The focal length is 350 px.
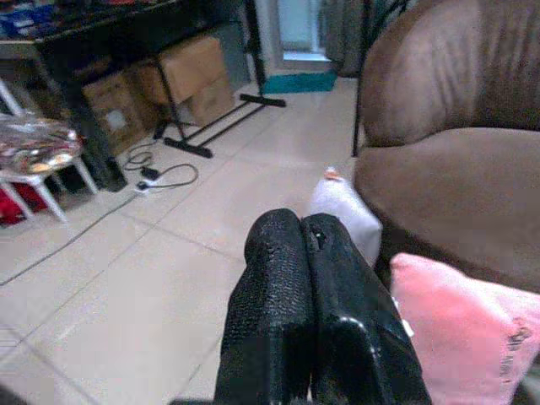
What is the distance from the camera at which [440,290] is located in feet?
2.025

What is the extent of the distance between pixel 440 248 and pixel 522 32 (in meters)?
0.609

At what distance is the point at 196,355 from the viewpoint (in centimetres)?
92.5

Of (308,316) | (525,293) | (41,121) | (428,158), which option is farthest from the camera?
(41,121)

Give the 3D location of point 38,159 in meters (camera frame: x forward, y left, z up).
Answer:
(1.331, 0.910, 0.173)

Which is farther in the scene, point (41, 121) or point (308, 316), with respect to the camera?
point (41, 121)

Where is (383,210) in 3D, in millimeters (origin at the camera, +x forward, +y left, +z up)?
(776, -248, -16)

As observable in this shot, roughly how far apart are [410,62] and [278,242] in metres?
0.914

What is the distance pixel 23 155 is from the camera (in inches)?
51.20

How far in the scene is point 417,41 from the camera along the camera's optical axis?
2.786 feet

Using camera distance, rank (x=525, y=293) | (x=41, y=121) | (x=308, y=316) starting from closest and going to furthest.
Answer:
1. (x=308, y=316)
2. (x=525, y=293)
3. (x=41, y=121)

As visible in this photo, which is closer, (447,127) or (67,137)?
(447,127)

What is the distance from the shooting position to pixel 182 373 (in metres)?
0.893

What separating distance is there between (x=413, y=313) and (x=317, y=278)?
2.200ft

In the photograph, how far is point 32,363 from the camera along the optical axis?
97.8cm

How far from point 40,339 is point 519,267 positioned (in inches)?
49.16

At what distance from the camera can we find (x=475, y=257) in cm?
63.6

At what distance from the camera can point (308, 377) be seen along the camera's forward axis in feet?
0.204

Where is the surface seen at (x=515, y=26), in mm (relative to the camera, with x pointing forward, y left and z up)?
(850, -598, 438)

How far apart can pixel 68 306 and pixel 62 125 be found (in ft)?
2.431

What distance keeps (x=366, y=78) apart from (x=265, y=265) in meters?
0.905

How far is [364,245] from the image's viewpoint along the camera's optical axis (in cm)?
72.6

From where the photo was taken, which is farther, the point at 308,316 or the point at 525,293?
the point at 525,293
